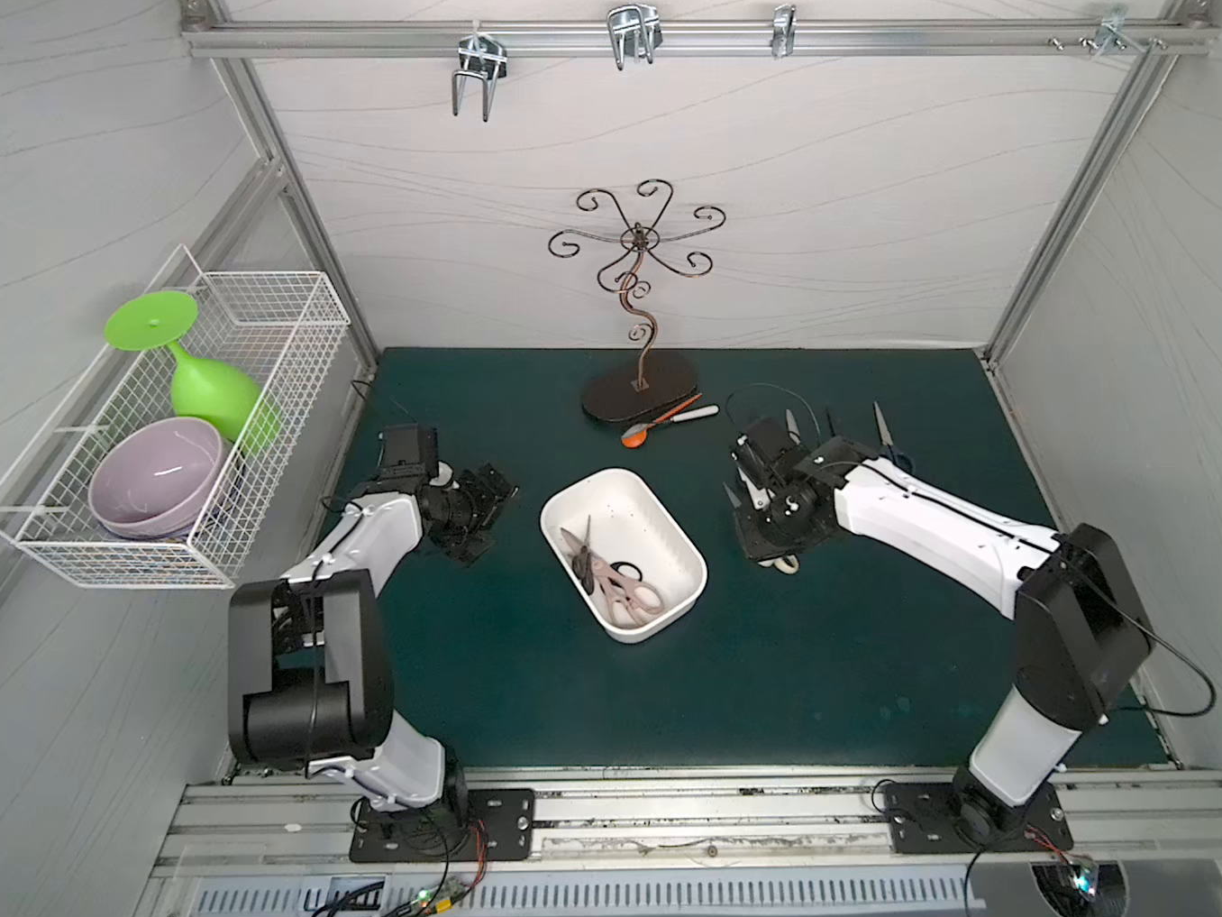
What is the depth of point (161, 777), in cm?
74.2
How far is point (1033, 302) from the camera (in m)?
1.146
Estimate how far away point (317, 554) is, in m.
0.532
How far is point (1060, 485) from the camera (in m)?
1.099
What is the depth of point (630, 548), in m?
0.983
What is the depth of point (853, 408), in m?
1.162
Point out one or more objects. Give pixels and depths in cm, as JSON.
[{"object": "blue handled scissors", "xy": [886, 436], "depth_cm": 111.5}, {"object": "white wire basket", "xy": [165, 456], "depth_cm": 62.4}, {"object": "orange spoon", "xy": [633, 436], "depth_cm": 110.8}, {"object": "lilac bowl", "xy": [155, 475], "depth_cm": 62.8}, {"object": "green plastic goblet", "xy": [226, 396], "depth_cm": 64.2}, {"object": "bronze jewelry tree stand", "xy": [649, 388], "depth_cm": 116.5}]
